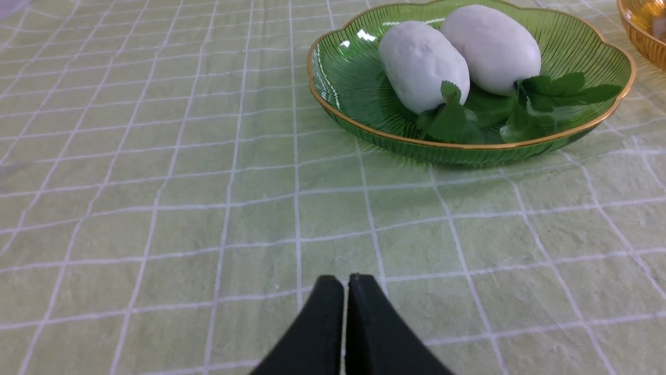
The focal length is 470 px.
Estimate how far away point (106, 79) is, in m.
0.486
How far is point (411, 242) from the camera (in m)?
0.283
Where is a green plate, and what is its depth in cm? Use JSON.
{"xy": [350, 86], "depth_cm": 40.7}
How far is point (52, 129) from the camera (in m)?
0.418
